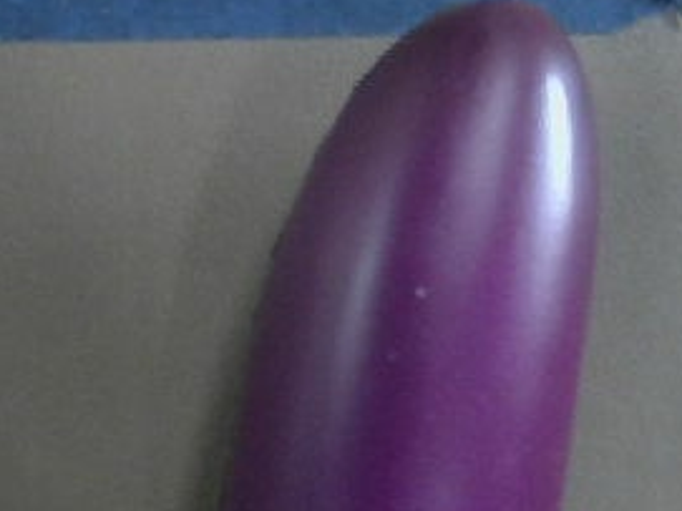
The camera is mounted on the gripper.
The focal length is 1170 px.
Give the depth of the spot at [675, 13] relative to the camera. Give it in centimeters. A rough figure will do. Roughly 18 cm.
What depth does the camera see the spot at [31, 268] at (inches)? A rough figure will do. I'd estimate 7 in.
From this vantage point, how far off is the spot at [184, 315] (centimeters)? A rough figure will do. About 17 cm.
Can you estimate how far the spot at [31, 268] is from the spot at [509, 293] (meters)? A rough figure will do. I get 0.07 m.
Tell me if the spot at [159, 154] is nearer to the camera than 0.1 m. no
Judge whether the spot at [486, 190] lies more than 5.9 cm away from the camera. yes
